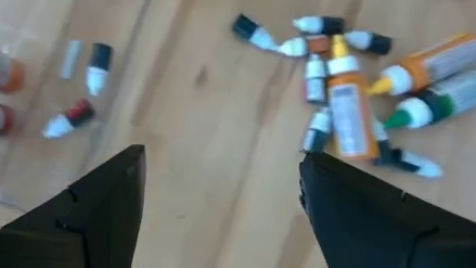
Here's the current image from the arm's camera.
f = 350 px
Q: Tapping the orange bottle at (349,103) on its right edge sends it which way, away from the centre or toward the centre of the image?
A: toward the centre
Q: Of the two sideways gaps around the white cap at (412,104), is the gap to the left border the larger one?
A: yes
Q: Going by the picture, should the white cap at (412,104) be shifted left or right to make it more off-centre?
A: right
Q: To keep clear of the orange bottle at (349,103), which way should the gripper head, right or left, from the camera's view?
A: left
